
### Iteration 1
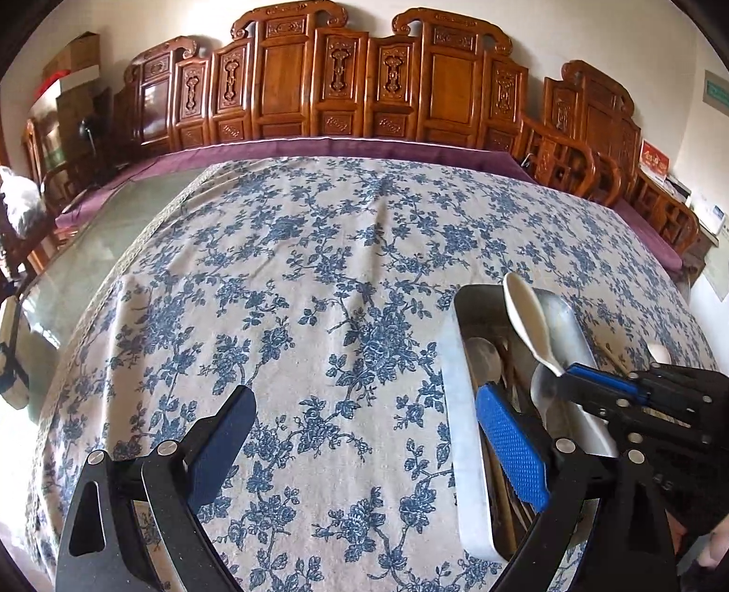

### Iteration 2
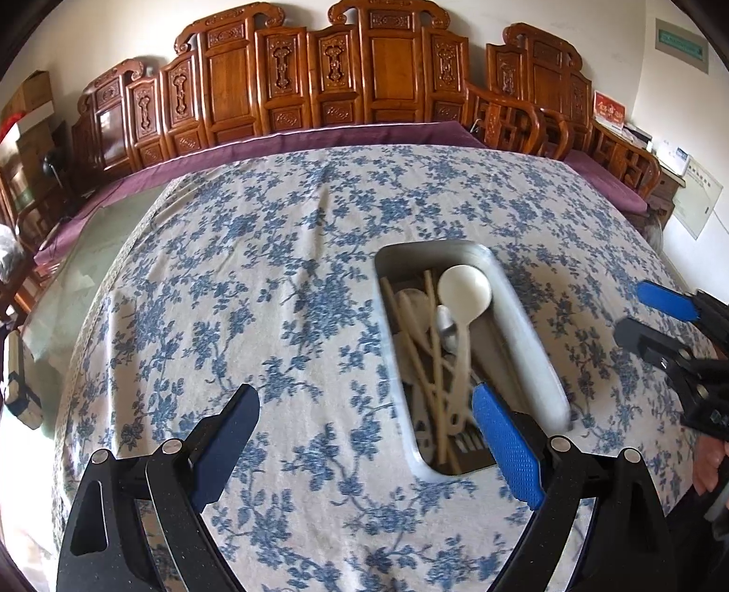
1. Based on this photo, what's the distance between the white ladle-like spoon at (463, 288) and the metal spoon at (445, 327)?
2.3 inches.
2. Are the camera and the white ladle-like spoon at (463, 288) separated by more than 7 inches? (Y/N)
Y.
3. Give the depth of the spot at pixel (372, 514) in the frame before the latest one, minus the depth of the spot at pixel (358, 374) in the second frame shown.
-3.8 inches.
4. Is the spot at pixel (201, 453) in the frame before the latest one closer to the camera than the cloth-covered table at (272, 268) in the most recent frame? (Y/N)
Y.
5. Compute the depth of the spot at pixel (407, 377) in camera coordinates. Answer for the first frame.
8.8 inches.
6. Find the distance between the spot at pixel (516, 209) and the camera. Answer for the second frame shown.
16.8 inches.
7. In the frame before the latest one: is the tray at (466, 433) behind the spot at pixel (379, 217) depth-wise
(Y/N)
N.
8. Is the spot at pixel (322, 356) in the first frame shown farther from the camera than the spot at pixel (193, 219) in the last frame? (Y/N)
N.
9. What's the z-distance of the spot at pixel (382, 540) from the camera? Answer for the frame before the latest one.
5.3 inches.
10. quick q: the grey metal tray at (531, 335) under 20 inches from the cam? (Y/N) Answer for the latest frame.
Y.
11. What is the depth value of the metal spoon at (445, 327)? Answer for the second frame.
9.5 inches.
